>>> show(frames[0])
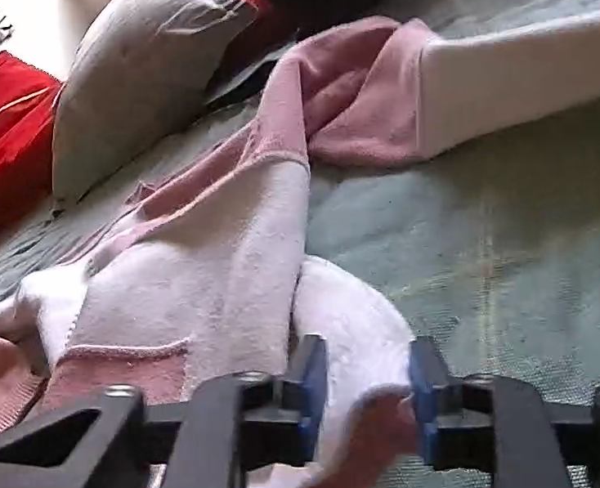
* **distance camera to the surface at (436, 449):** 9.5 cm
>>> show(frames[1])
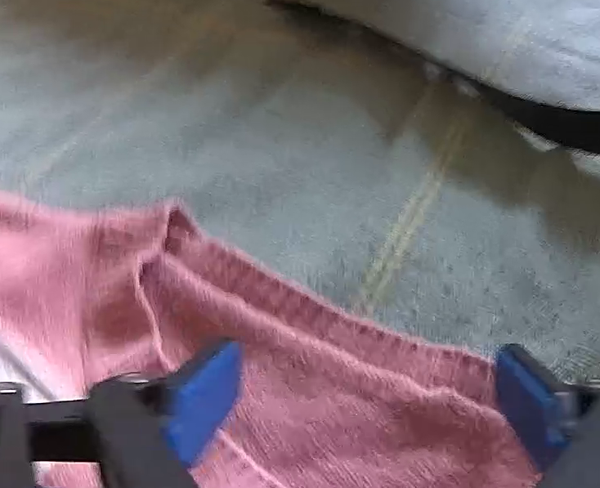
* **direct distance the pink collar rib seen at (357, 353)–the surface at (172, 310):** 6.0 cm
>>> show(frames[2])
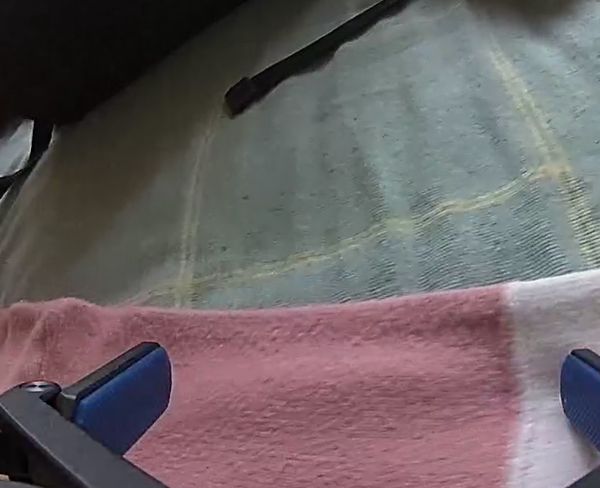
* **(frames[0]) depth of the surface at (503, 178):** 28.7 cm
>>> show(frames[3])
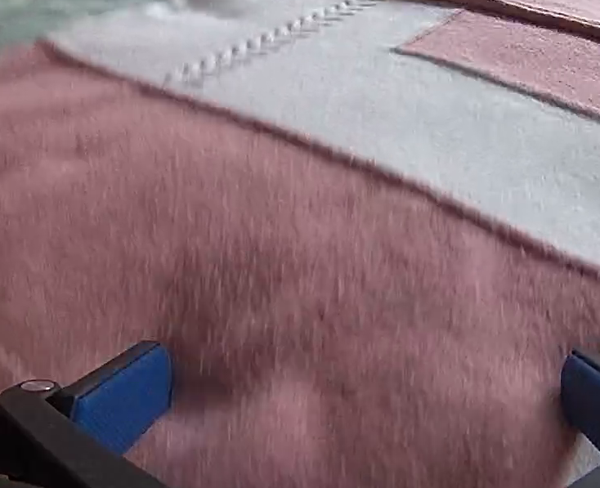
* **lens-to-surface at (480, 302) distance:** 16.0 cm
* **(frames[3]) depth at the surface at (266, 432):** 13.8 cm
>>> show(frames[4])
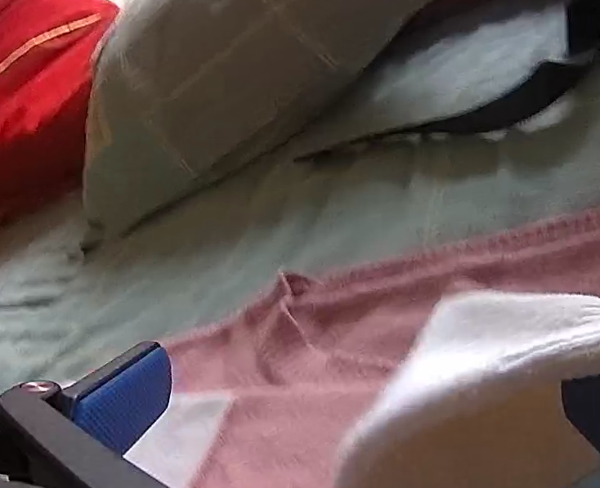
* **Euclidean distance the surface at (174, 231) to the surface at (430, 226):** 25.1 cm
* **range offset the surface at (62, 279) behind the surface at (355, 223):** 21.4 cm
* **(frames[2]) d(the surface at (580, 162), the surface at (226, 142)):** 18.4 cm
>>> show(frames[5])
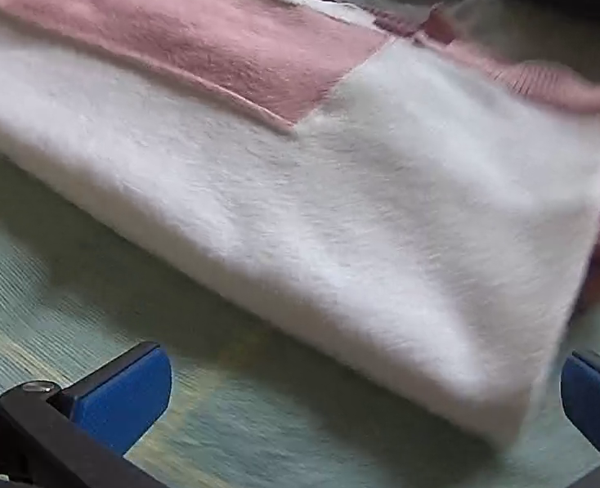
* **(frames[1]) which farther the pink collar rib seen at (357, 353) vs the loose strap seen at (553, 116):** the loose strap
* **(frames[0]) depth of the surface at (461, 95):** 30.4 cm
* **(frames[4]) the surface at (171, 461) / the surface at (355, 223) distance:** 16.9 cm
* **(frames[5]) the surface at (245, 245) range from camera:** 21.9 cm
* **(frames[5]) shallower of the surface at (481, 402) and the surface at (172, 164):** the surface at (481, 402)
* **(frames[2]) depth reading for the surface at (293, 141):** 28.3 cm
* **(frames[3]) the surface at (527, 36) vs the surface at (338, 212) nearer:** the surface at (338, 212)
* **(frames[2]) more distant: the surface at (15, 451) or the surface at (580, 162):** the surface at (580, 162)
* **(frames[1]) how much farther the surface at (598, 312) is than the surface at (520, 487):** 3.3 cm
